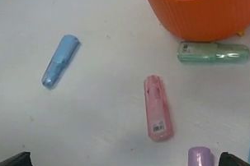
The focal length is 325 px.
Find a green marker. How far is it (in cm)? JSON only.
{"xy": [213, 52], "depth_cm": 38.4}
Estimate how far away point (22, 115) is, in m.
0.465
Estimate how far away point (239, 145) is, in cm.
34.4
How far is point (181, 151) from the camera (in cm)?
36.3
